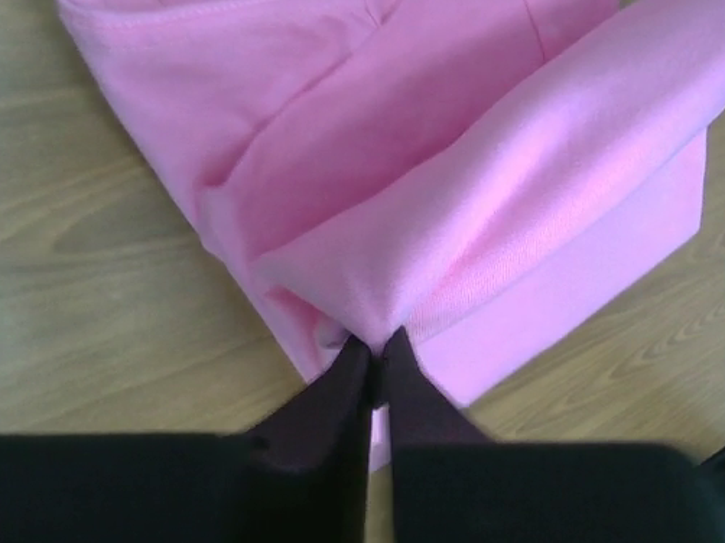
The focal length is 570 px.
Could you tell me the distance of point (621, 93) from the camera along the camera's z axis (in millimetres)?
171

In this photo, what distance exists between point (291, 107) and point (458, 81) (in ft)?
0.256

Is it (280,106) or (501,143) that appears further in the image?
(280,106)

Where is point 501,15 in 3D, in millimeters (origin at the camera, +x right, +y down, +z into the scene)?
(62, -114, 246)

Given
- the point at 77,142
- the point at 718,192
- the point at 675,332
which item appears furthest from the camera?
the point at 675,332

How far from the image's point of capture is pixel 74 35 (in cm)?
17.7

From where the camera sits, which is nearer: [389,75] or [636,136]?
[636,136]

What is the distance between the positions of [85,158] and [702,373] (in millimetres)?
502

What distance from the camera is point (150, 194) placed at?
0.687ft

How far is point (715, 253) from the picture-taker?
16.42 inches

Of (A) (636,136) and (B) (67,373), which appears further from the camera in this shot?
(B) (67,373)

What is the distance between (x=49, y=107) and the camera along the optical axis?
0.186m

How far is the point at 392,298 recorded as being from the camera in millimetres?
139

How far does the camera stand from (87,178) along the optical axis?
19.8cm

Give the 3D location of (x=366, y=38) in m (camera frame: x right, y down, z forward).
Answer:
(0.002, -0.092, 0.223)

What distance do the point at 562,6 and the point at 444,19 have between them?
6.6 cm

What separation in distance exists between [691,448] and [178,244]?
1.713 ft

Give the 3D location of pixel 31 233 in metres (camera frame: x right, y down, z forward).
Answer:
(-0.111, -0.013, 0.196)

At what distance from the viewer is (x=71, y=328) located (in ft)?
0.701

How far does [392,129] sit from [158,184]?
95mm

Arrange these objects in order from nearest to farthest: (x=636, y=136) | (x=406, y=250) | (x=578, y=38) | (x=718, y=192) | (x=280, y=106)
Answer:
(x=406, y=250) → (x=636, y=136) → (x=280, y=106) → (x=578, y=38) → (x=718, y=192)

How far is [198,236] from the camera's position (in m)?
0.223

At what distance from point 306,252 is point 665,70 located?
0.420ft
